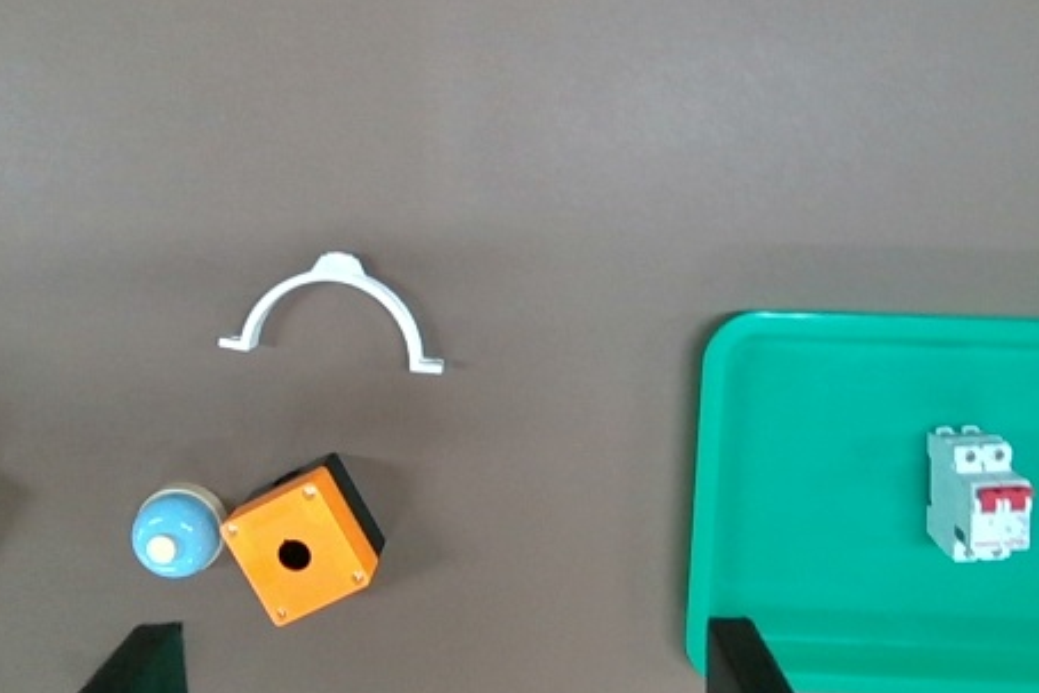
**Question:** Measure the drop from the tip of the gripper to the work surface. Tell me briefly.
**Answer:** To bring its tips level with the work surface, the hand must descend 44.1 cm.

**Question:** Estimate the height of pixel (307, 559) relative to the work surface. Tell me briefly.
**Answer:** Pixel (307, 559) is 5.6 cm above the work surface.

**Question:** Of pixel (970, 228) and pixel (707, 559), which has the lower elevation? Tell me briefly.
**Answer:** The one that's lower is pixel (970, 228).

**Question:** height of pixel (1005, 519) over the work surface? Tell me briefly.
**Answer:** Measured up from the work surface, pixel (1005, 519) is at 6.7 cm.

